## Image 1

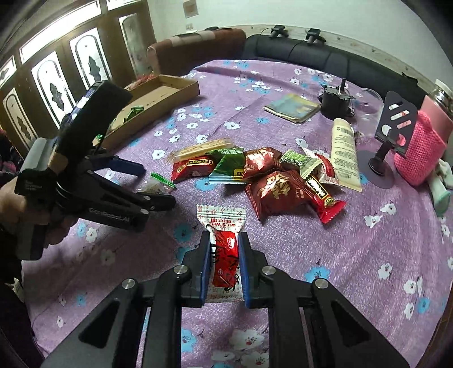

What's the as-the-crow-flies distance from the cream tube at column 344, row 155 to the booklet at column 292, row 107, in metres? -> About 0.158 metres
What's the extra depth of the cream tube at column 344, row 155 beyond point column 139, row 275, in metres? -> About 0.041 metres
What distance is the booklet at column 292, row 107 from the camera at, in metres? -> About 0.295 metres
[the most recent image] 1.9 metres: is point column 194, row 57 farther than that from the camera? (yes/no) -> No
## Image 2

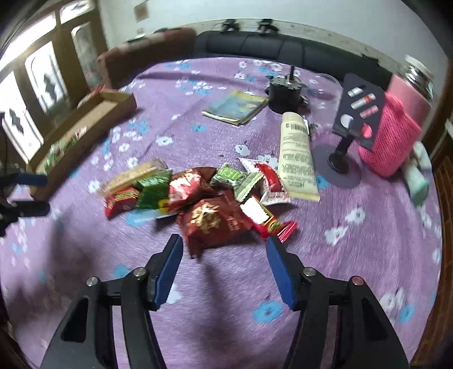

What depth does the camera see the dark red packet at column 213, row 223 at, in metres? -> About 0.138 metres
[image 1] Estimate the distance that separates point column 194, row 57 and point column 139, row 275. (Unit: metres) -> About 1.566 metres
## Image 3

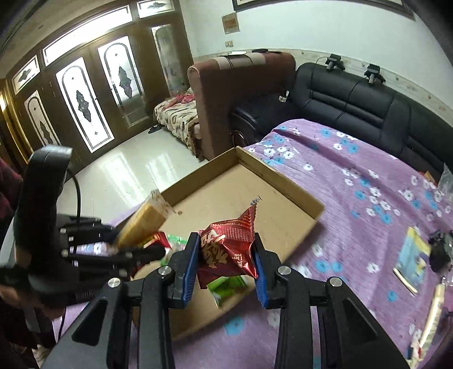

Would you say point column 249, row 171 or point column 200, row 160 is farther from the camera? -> Point column 200, row 160
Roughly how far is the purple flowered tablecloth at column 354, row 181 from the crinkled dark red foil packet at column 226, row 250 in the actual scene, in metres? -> About 0.333 metres
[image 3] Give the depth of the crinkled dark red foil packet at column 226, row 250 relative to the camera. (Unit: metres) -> About 0.095 metres
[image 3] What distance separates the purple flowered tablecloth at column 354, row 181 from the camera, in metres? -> About 0.288 metres
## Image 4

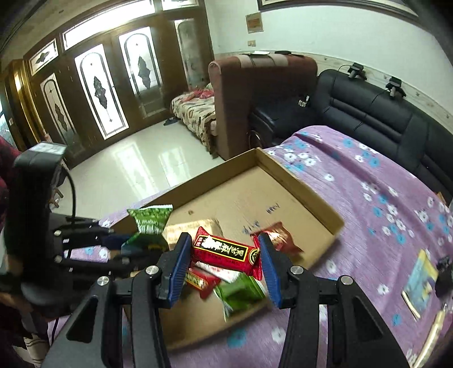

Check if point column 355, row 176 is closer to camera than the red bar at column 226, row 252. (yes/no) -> No
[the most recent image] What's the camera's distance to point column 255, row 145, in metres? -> About 1.283 metres
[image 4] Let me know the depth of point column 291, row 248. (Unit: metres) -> About 0.189 metres
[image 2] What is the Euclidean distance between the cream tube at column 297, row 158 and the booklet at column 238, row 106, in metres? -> About 0.160 metres
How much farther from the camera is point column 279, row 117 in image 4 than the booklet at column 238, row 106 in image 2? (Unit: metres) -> 0.763 metres
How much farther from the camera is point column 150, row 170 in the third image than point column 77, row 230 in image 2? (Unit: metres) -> 1.645 metres
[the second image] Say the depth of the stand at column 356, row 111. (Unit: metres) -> About 0.139 metres
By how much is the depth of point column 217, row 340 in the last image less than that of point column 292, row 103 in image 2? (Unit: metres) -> 0.104 metres
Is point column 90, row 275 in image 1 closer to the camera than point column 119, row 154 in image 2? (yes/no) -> Yes
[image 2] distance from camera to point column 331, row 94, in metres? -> About 0.261 metres
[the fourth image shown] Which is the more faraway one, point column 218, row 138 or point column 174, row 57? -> Point column 174, row 57
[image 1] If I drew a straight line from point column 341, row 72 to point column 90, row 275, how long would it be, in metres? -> About 1.442 metres
